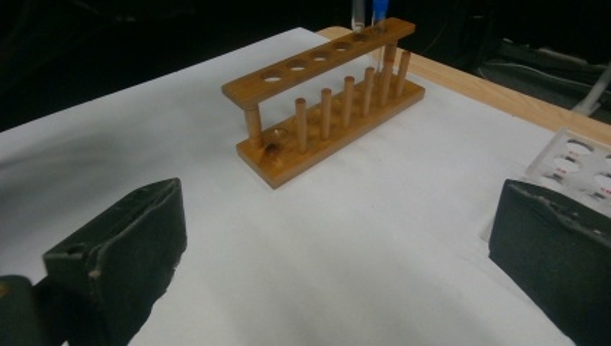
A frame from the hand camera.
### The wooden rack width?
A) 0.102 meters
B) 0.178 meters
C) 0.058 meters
A

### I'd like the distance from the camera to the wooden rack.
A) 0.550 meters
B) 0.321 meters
B

